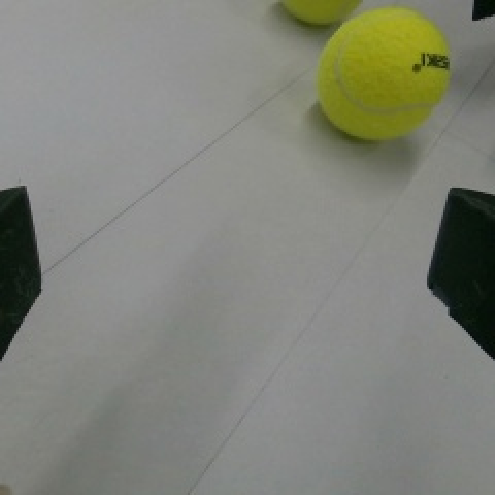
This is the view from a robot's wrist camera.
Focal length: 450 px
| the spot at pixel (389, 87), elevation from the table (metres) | 0.045 |
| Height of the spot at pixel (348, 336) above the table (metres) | 0.000 |
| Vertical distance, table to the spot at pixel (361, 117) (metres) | 0.025 |
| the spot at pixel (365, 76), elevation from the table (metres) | 0.044 |
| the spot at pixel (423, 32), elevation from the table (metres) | 0.064 |
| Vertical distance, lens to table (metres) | 0.152 |
